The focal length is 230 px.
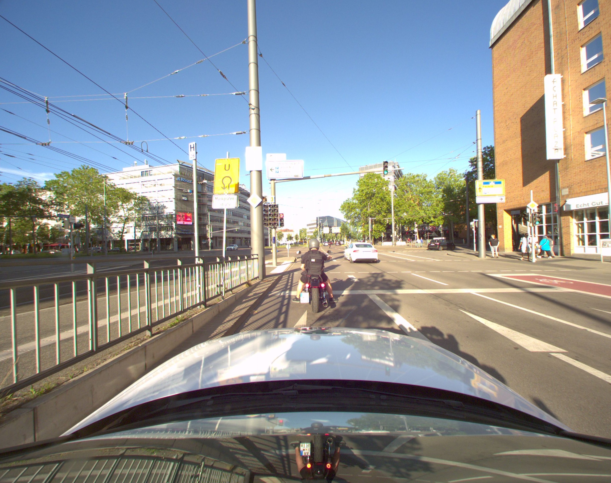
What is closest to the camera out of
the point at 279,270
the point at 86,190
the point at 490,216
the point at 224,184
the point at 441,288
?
the point at 224,184

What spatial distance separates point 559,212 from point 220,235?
7939 cm

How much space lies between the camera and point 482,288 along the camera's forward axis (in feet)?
23.2

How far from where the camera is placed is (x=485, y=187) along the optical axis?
58.7ft

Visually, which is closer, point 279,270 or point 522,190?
point 279,270

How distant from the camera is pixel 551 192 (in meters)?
16.7

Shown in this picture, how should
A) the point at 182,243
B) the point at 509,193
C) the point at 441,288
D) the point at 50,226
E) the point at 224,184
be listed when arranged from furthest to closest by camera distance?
the point at 50,226 > the point at 182,243 > the point at 509,193 > the point at 441,288 > the point at 224,184

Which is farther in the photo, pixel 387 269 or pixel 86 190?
pixel 86 190

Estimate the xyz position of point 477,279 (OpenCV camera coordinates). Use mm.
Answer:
(6308, 1464, 8612)

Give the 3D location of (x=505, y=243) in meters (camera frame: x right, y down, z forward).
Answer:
(17.83, 0.33, 20.87)

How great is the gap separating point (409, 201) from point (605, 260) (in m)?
50.6

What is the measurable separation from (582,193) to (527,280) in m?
12.2

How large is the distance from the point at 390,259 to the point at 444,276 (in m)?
8.76

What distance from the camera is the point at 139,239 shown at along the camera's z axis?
233 ft

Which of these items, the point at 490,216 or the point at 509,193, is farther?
the point at 490,216

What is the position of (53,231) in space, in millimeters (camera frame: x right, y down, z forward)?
(-79441, -2764, 70817)

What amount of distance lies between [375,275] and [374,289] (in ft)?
9.34

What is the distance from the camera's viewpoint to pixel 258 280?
8341 mm

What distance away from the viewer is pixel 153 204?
6682cm

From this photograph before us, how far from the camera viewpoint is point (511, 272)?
407 inches

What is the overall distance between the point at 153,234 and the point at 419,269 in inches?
2944

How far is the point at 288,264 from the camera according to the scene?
15421 mm

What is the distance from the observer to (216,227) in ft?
252
